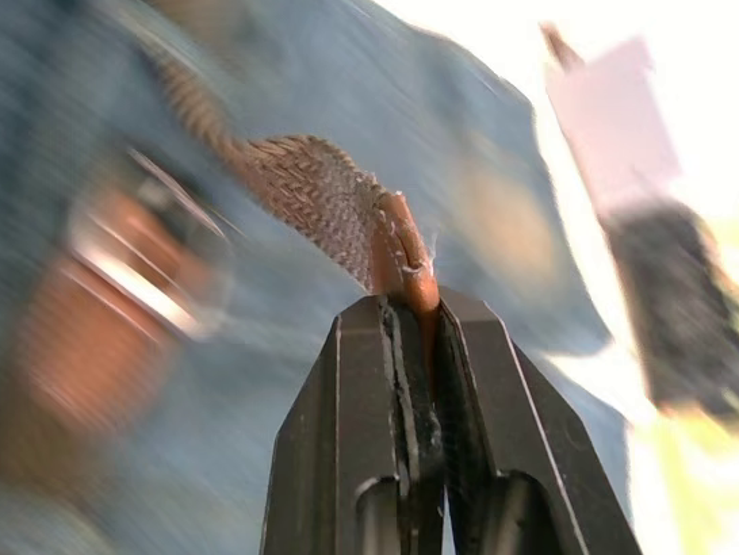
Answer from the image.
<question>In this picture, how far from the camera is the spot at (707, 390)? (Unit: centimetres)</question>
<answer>51.4 cm</answer>
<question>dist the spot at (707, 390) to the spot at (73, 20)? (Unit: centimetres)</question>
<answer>58.3 cm</answer>
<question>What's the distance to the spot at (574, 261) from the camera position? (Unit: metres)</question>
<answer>0.479 m</answer>
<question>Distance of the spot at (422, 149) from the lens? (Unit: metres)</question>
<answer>0.327 m</answer>
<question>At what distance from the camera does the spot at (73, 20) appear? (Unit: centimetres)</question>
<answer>16.0 cm</answer>
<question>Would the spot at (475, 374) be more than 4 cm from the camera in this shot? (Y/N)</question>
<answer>Y</answer>
